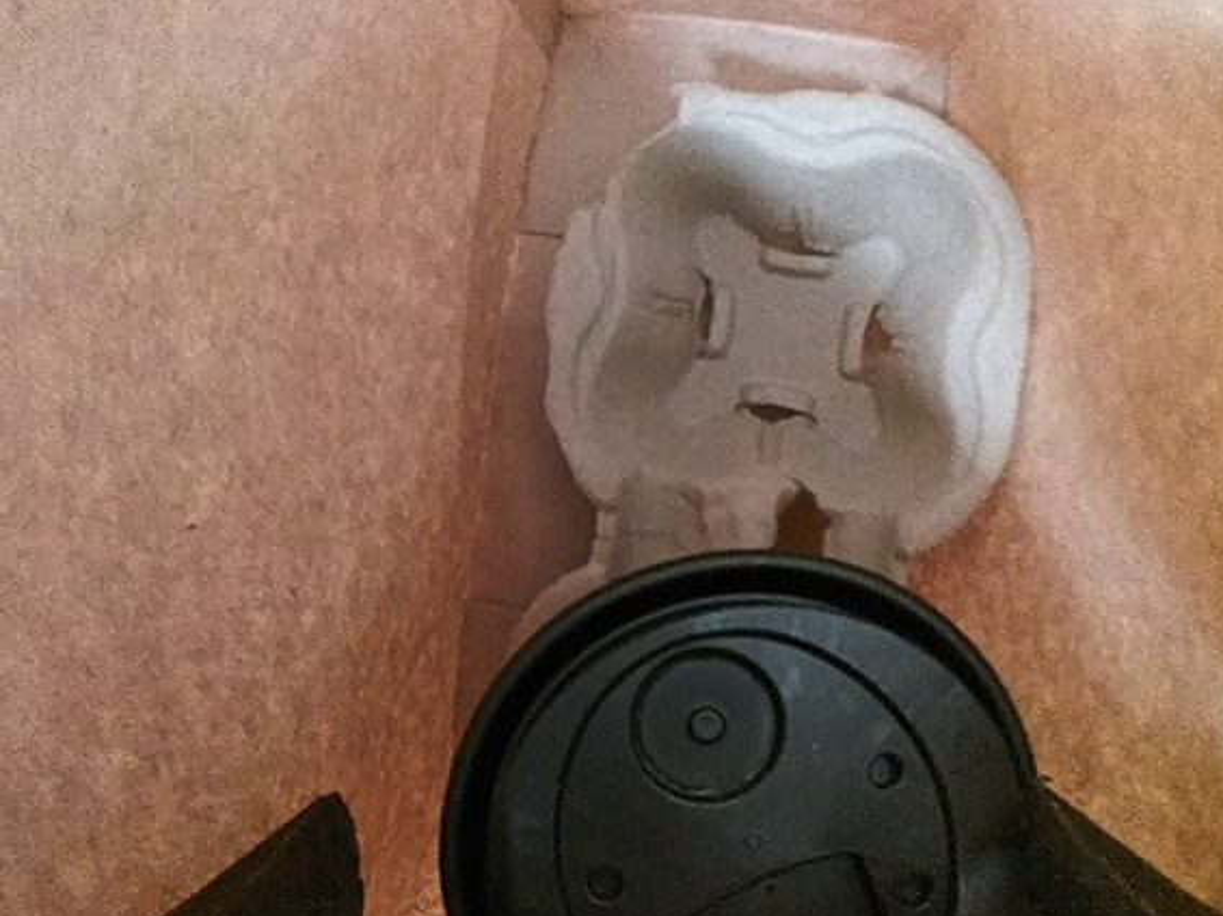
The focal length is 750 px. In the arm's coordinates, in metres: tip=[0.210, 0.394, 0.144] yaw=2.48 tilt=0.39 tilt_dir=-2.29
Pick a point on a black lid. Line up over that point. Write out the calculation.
Black lid: pixel (746, 778)
Going straight down, the gripper lands at: (681, 849)
Error right in the picture ≈ 0.009 m
Error up in the picture ≈ 0.011 m
Picture right, in the arm's axes = (cos(yaw), sin(yaw)) = (cos(2.48), sin(2.48)) = (-0.789, 0.614)
Picture up, in the arm's axes = (-sin(yaw), cos(yaw)) = (-0.614, -0.789)
Move = error right × picture right + error up × picture up = 0.009 × (-0.789, 0.614) + 0.011 × (-0.614, -0.789) = (-0.014, -0.003) m
New position = tip + move = (0.210, 0.394) + (-0.014, -0.003) = (0.196, 0.391) m
Distance to move = √((-0.014)² + (-0.003)²) = 0.014 m
Lined up already (within 0.02 m)? 0.014 < 0.02, so yes
